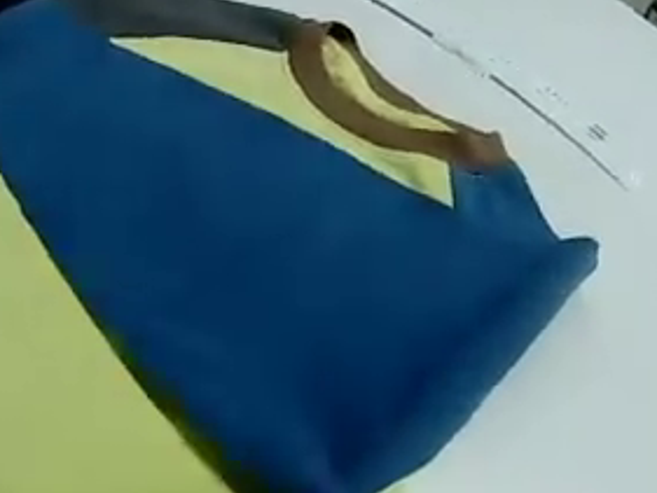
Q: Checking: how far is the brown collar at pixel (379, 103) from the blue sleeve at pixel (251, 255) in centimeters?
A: ~12.0 cm
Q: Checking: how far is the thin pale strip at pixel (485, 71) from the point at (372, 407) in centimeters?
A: ~26.5 cm
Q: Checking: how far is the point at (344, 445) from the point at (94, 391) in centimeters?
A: ~7.8 cm
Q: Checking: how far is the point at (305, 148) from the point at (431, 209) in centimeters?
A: ~6.1 cm
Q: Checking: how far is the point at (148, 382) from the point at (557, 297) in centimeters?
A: ~15.2 cm
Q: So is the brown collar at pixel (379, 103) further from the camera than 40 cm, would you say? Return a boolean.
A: False
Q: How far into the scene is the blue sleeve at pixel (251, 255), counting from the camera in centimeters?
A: ~17.5 cm
